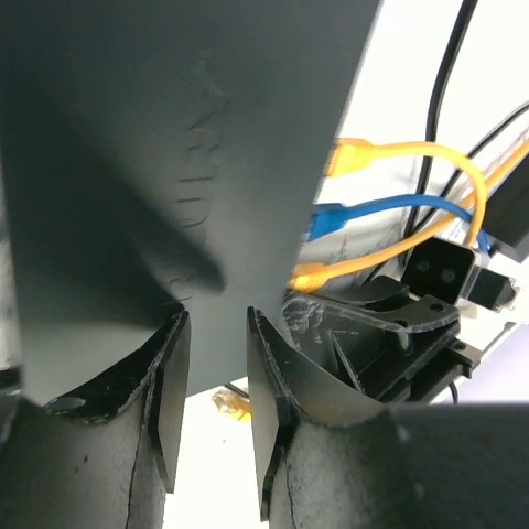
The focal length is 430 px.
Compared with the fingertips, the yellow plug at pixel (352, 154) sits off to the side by 53 mm right.
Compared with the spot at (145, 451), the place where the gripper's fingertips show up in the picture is higher.
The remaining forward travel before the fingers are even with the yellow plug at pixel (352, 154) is 58 mm.
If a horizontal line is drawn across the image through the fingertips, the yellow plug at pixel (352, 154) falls above it.
